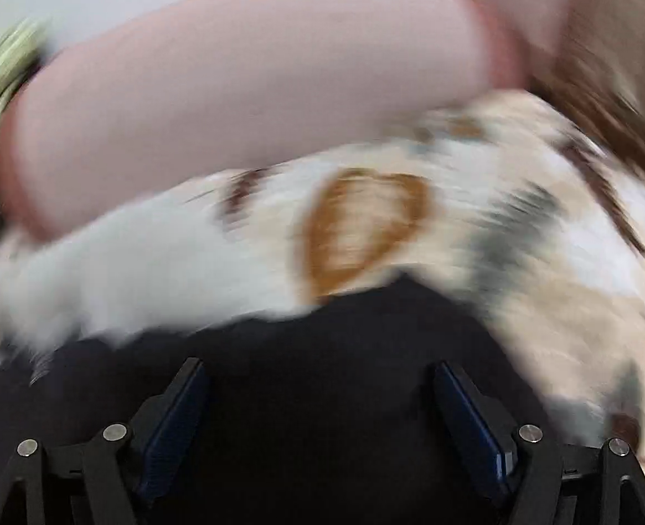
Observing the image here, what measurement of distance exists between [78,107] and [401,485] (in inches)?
17.71

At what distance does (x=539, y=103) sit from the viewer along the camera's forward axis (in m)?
0.390

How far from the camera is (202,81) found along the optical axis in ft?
1.030

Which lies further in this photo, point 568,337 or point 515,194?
point 515,194

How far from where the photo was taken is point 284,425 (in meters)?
0.099

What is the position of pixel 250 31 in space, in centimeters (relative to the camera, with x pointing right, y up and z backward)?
(-8.0, 25.9, -31.2)

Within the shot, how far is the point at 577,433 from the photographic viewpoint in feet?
0.472

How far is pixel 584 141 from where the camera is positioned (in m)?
0.331

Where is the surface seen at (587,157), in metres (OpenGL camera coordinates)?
(0.328, 0.132, -0.313)

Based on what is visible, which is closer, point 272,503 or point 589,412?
point 272,503

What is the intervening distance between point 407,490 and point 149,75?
415 mm

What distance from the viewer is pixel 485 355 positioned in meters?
0.116

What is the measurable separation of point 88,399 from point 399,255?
0.224 meters

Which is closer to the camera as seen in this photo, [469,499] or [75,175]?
[469,499]

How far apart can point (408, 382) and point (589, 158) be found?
40.2 cm

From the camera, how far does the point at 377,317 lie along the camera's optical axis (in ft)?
0.422

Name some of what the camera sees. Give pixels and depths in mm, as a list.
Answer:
- blanket (577,276): 205 mm

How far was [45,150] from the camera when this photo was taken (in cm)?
29.6
